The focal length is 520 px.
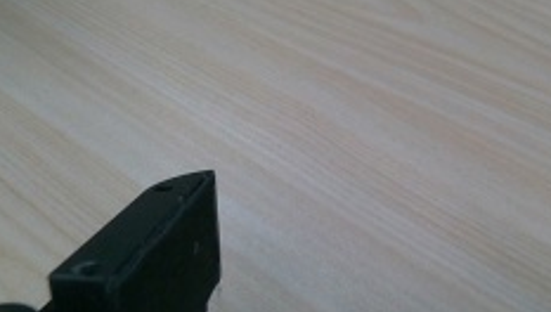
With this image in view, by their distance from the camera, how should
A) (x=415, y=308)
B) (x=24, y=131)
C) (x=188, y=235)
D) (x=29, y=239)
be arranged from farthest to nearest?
(x=24, y=131), (x=29, y=239), (x=415, y=308), (x=188, y=235)

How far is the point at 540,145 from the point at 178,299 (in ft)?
0.453

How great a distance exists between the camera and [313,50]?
20.3cm

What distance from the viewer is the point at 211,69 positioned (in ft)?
0.646

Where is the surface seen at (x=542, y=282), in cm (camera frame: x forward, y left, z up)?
(13.3, -7.4, -3.5)

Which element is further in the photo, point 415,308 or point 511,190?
point 511,190

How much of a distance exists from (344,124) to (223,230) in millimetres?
56

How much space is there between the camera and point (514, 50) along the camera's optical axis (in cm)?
20.0

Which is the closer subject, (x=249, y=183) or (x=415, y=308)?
(x=415, y=308)

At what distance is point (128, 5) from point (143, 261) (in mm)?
177

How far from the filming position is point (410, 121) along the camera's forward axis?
0.176 metres

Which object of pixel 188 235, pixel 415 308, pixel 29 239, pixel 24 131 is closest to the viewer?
pixel 188 235

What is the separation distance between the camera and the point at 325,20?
8.49 inches

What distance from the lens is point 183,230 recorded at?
82 millimetres

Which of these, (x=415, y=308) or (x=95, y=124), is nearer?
(x=415, y=308)

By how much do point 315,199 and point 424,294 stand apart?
0.141 feet

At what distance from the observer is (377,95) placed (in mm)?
185

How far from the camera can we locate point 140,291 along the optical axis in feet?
0.228

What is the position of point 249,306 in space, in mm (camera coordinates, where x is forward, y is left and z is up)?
(135, 6, -39)

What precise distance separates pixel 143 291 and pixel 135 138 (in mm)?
111

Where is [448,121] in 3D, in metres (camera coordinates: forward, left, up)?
(0.175, -0.061, 0.012)

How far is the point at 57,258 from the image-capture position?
148mm

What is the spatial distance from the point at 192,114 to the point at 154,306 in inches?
4.50
